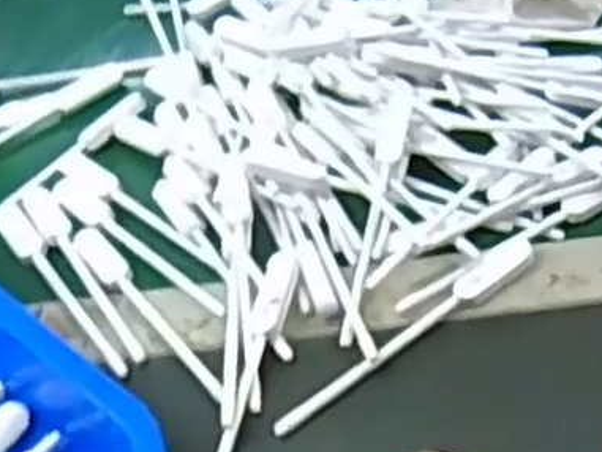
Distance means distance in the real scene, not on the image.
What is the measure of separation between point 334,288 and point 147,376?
0.093 meters

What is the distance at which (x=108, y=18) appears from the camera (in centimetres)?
71.4

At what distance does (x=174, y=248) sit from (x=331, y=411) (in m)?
0.132

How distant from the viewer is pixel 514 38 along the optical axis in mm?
580

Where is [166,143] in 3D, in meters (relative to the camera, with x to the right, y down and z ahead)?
(-0.073, -0.048, 0.593)

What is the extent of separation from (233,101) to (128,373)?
0.174 m

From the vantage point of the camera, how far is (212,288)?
525 mm

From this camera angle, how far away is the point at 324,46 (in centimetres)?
58.0

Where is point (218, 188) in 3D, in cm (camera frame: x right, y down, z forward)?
(-4.1, -2.0, 54.8)

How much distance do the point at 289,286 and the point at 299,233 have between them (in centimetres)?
3.4

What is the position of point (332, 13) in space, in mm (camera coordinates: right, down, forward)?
(19, -132, 623)

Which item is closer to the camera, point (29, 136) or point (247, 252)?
point (247, 252)

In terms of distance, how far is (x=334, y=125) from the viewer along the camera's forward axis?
565 millimetres

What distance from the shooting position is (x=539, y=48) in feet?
1.869

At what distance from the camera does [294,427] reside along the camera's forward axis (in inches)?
18.17

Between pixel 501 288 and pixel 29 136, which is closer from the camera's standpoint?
pixel 501 288

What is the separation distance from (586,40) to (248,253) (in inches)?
9.43

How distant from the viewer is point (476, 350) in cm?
46.7

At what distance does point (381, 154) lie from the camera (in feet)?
1.738

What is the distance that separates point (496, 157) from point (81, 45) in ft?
1.017
